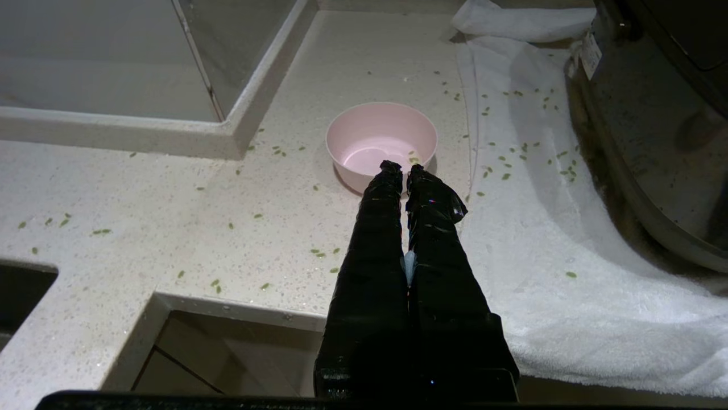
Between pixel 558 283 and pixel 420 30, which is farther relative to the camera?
pixel 420 30

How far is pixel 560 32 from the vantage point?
19.41 inches

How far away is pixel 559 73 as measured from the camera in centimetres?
46.2

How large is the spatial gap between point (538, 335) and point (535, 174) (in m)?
0.166

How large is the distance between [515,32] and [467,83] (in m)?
0.135

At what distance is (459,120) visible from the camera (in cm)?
41.8

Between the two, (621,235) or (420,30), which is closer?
(621,235)

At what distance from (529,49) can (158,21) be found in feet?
1.465

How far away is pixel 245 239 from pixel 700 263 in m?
0.357

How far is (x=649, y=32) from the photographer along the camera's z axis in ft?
0.898

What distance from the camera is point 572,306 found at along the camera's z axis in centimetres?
28.1

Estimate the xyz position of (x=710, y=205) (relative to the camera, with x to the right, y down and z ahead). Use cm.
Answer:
(23.2, -0.3, 25.0)

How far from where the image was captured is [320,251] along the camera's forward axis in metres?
0.304

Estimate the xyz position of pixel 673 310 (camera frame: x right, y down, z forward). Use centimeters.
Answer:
(22.9, 7.5, 27.5)

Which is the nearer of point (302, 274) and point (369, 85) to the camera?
point (302, 274)

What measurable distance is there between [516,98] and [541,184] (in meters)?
0.134

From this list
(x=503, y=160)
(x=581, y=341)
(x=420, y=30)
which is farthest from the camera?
(x=420, y=30)

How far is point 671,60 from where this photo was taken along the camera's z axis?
0.252m

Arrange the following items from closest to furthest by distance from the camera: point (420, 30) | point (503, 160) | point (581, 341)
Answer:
1. point (581, 341)
2. point (503, 160)
3. point (420, 30)

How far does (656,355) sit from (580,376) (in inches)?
2.12

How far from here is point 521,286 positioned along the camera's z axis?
0.292 meters

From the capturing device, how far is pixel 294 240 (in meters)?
0.311

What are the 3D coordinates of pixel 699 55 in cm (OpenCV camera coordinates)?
(21.3, -9.9, 23.6)
